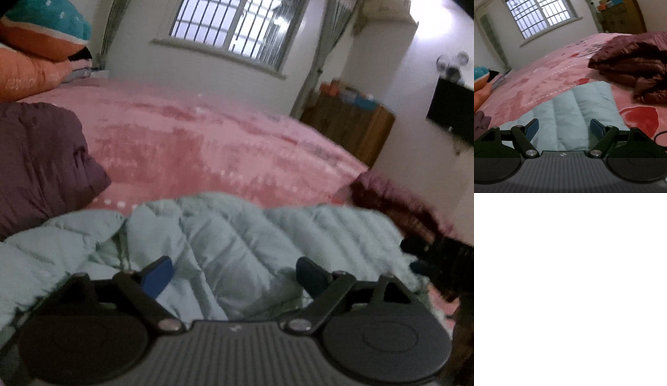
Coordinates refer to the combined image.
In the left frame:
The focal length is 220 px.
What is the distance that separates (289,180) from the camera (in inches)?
17.53

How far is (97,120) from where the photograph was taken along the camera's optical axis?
16.07 inches

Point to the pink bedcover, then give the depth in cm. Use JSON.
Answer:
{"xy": [207, 143], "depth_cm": 47.1}

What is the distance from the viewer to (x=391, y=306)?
0.059 meters

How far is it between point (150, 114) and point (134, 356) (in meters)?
0.615

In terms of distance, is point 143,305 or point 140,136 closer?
point 143,305

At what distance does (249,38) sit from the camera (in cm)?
193.5

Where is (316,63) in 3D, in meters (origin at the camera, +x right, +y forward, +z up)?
(0.907, 2.073, 1.712)

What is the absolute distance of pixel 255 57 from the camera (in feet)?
6.841

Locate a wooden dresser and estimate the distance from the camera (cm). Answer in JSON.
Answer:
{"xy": [349, 125], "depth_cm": 178.7}

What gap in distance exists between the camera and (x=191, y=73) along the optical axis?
193.4 cm

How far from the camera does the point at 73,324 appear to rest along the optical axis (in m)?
0.049

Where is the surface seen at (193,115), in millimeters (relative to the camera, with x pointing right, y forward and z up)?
(-137, 632, 291)

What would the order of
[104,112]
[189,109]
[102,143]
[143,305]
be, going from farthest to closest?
[189,109] > [104,112] > [102,143] > [143,305]

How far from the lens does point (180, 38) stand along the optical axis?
169.1 centimetres

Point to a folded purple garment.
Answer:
(38, 166)

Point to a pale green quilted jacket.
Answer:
(237, 237)

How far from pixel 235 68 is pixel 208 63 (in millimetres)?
293

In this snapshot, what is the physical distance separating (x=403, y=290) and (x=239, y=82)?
8.166 ft

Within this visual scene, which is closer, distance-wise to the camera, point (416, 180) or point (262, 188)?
point (262, 188)

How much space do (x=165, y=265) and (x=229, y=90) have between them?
95.12 inches
